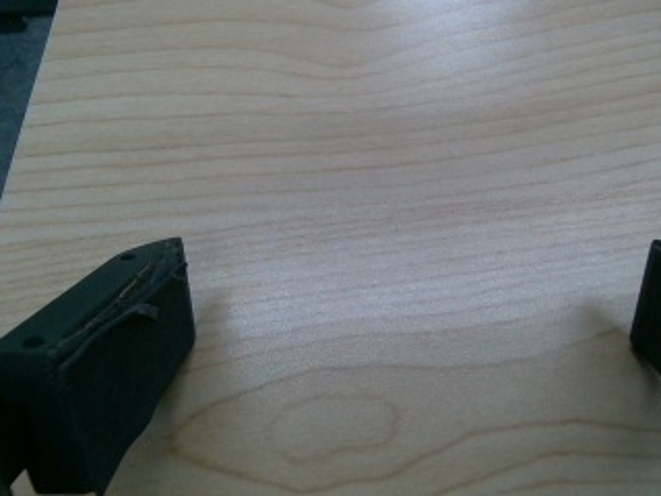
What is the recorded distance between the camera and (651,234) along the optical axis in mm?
100

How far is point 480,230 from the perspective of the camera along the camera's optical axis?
4.10 inches

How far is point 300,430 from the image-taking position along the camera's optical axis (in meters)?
0.089

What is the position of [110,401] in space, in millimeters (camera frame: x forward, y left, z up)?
(67, 32, -22)

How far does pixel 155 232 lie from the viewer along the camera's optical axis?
0.365 feet

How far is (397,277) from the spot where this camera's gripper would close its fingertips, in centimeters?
1.1

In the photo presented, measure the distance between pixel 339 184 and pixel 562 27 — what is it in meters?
0.086

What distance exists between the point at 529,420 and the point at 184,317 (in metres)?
0.070

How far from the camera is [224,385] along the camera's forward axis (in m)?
0.095

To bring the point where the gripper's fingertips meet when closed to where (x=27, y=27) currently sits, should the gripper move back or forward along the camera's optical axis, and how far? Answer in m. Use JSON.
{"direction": "forward", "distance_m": 1.144}

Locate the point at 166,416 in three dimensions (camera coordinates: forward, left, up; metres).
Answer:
(0.093, 0.033, -0.034)

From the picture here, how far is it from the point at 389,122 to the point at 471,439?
79 millimetres

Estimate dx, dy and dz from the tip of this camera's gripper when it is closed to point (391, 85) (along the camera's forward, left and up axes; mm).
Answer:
(14, 2, 47)

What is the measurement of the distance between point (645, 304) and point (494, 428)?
1.44 inches

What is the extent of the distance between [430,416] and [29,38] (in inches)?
59.79

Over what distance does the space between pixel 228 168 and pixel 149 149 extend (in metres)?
0.022

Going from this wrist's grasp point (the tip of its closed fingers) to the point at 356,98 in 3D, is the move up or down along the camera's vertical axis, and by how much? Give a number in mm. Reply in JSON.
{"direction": "up", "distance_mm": 43}

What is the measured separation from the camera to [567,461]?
0.271 ft

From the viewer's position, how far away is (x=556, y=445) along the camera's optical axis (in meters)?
0.084

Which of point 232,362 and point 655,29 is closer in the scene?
point 232,362

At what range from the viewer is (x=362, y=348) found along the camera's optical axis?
95 mm

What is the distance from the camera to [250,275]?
0.104 m

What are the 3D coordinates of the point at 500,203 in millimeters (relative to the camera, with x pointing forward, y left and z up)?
(107, -42, 11)

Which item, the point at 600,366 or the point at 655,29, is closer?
the point at 600,366

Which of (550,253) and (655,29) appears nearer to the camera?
(550,253)
